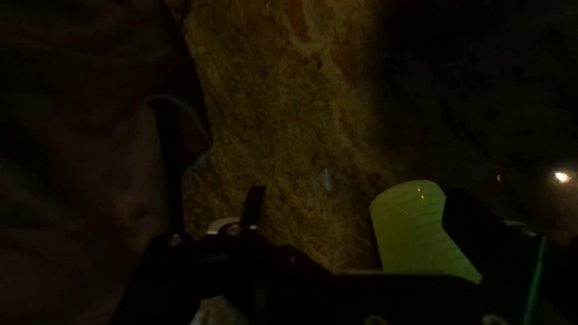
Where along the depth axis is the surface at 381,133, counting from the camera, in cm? Roughly 32.2 centimetres.
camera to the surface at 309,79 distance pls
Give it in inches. Roughly 14.6 inches.
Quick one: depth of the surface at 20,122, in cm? Roughly 35.3 centimetres.
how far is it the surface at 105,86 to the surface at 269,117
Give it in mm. Roughly 211 millimetres.
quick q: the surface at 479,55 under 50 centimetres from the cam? Yes.
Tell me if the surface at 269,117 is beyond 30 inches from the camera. No.
